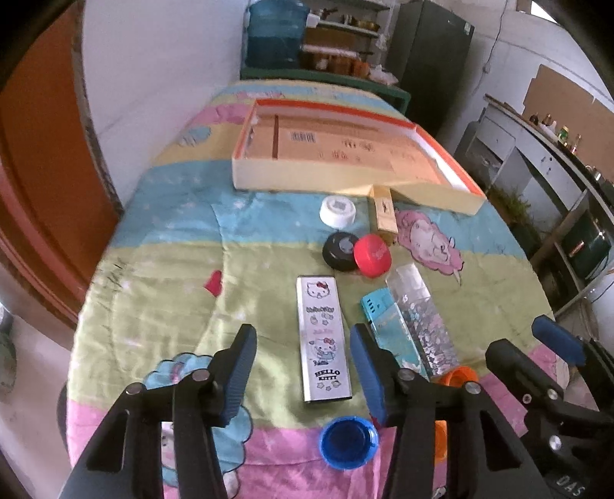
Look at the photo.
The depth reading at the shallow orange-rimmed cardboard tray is 26 cm.
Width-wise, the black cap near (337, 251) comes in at 2 cm.
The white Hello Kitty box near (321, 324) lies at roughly 13 cm from the camera.
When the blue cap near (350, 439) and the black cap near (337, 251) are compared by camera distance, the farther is the black cap.
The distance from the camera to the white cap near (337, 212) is 18 cm.
